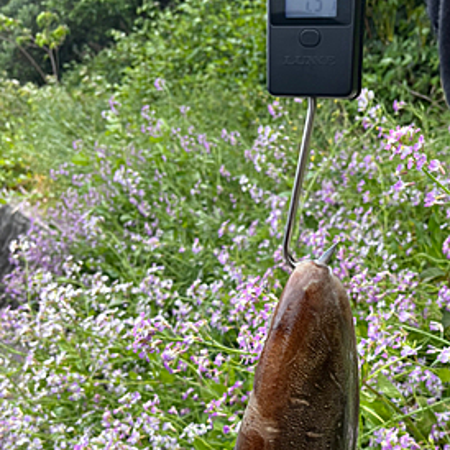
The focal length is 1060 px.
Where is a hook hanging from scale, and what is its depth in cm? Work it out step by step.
Position in the image: (298, 183)
Edge pixels: (286, 263), (312, 99)
Apparent size = sqrt((312 - 286)^2 + (263 - 99)^2) = 166 px
Actual size ≈ 9.4 cm
Depth = focal length * actual size / apparent size = 1060 * 9.4 / 166 = 60.0 cm
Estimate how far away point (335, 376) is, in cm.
59.3
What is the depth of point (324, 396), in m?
0.590
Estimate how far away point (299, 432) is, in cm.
58.6
